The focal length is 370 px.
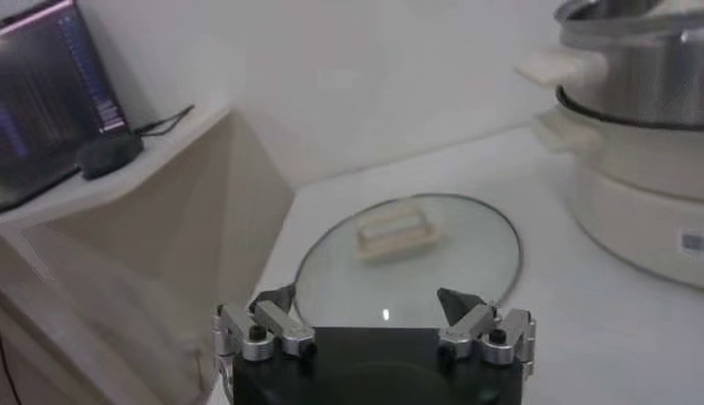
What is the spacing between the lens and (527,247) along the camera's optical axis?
1.311ft

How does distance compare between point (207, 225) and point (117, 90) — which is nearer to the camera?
point (117, 90)

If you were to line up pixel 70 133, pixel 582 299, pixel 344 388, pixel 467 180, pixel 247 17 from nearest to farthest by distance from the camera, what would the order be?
pixel 344 388, pixel 582 299, pixel 467 180, pixel 247 17, pixel 70 133

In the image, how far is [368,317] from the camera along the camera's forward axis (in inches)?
14.98

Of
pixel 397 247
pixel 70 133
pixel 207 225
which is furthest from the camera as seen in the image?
pixel 207 225

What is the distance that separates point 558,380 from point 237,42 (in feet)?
2.13

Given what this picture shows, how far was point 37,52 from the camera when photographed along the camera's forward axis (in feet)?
2.00

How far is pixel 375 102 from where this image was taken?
65.7 cm

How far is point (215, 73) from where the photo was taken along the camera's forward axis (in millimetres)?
658

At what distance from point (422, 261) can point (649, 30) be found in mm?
290

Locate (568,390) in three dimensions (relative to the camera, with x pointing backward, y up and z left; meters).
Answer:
(-0.263, -0.137, -0.159)

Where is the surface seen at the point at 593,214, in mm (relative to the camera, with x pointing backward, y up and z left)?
(-350, -11, -235)

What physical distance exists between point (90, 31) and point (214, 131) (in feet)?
0.81

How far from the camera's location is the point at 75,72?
2.017 ft

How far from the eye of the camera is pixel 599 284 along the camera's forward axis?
32.9cm

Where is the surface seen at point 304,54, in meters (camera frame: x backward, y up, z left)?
(-0.628, 0.255, 0.081)

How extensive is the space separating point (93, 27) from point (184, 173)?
296mm

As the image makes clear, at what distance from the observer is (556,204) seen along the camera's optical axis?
0.44 metres

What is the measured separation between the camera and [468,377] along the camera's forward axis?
12.9 centimetres

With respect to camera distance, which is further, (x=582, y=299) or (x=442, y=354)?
(x=582, y=299)

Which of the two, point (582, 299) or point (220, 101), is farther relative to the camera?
point (220, 101)

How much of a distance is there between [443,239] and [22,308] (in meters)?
0.91

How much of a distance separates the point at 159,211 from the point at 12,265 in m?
0.31
